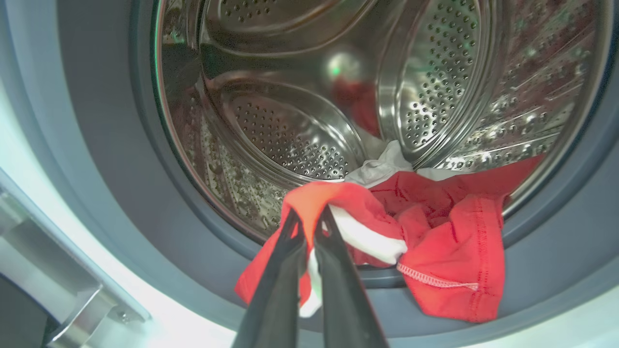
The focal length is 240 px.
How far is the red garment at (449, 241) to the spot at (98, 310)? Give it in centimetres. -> My estimate is 27.2 centimetres.
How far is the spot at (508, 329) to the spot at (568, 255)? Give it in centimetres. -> My estimate is 6.5 centimetres.
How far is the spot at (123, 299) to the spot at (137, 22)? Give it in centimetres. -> My estimate is 18.5 centimetres.
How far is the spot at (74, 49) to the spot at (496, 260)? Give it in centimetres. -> My estimate is 27.3 centimetres.
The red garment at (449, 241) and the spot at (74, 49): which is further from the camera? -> The red garment at (449, 241) is deeper.
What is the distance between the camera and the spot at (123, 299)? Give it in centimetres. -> Depth: 16.5 centimetres.
